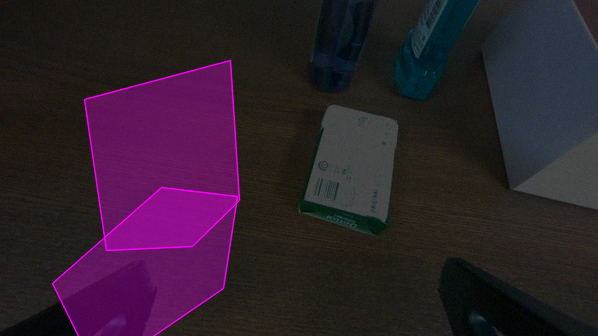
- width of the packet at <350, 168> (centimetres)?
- about 5.4cm
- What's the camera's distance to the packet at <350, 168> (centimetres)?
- about 20.2cm
